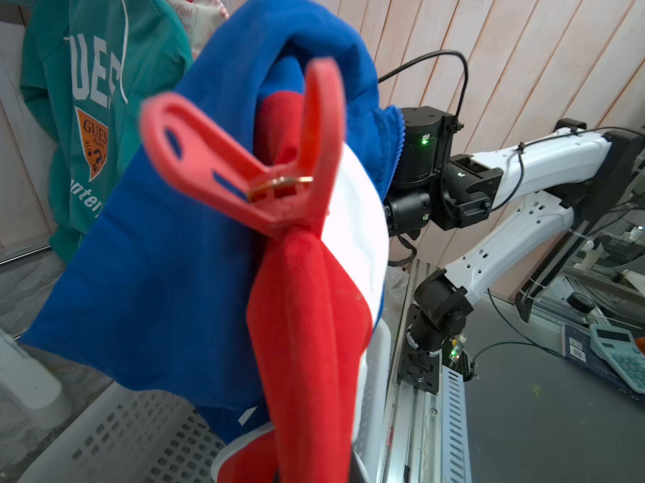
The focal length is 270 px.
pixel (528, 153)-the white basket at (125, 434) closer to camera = the white basket at (125, 434)
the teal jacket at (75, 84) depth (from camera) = 401 millimetres
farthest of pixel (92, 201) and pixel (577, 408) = pixel (577, 408)
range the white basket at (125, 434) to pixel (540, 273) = 857 millimetres
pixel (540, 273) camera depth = 682 millimetres
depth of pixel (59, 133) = 439 millimetres
